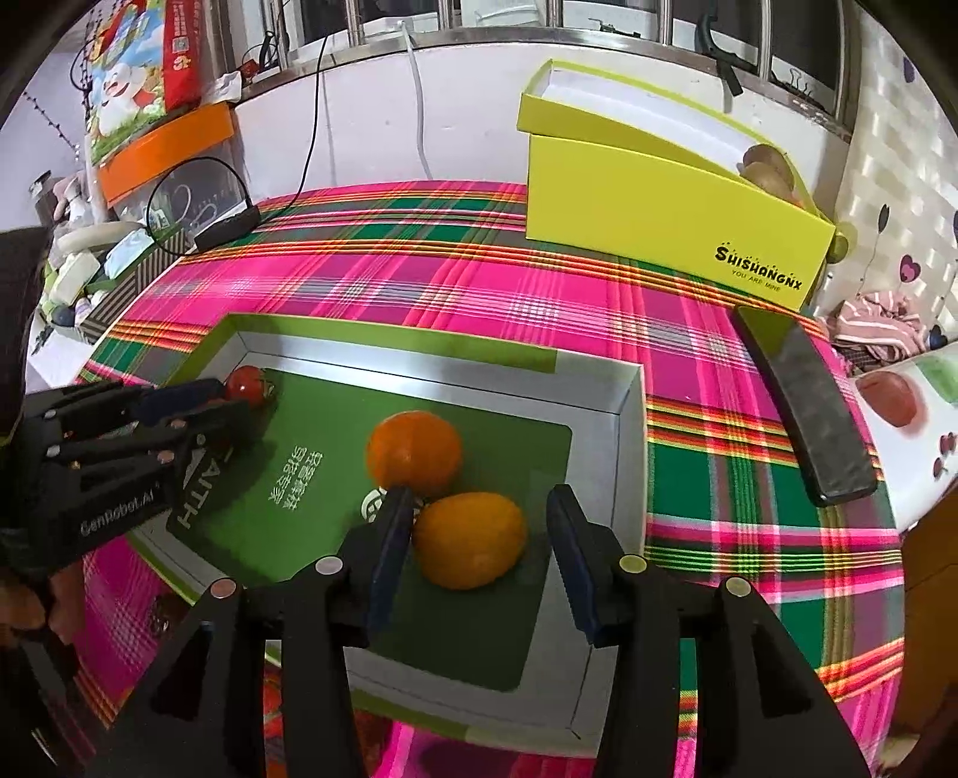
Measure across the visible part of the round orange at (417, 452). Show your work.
Actual size ≈ 3.7 cm
Opposite edges: (368, 441), (462, 463)
Size in pixels = √((462 - 368)² + (463 - 441)²) = 97 px
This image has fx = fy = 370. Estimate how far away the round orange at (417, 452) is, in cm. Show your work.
Depth = focal length · actual size / size in pixels = 370 · 3.7 / 97 = 14.1 cm
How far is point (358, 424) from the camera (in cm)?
17.8
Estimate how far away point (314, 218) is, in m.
0.375
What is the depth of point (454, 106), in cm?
37.9
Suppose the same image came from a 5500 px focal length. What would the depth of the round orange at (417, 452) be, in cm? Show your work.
Depth = focal length · actual size / size in pixels = 5500 · 3.7 / 97 = 209.8 cm
